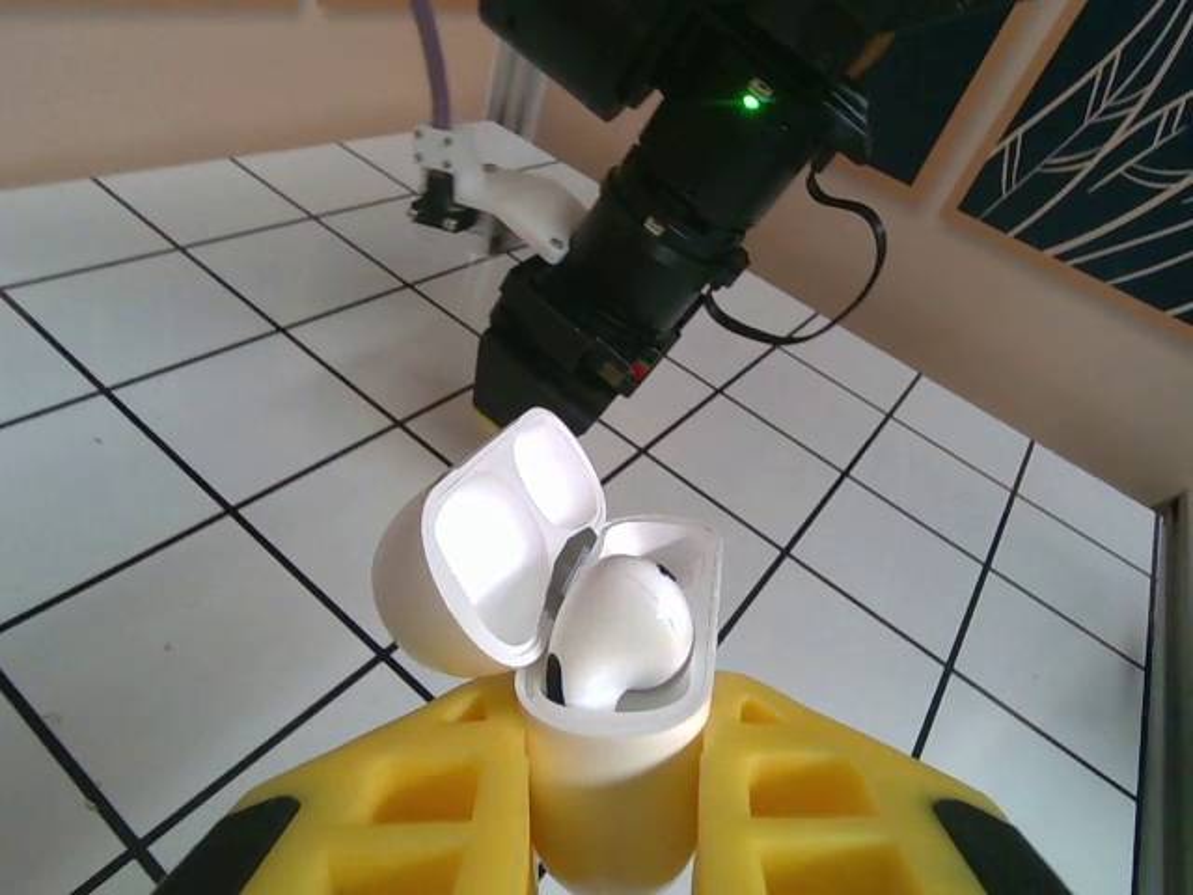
Edge to edge, the seated earbud seen at <619, 636> spans 0.015 m.
The camera is separated from the open charging case seen at <606, 800> by 0.073 m.
The seated earbud seen at <619, 636> lies at roughly 0.077 m from the camera.
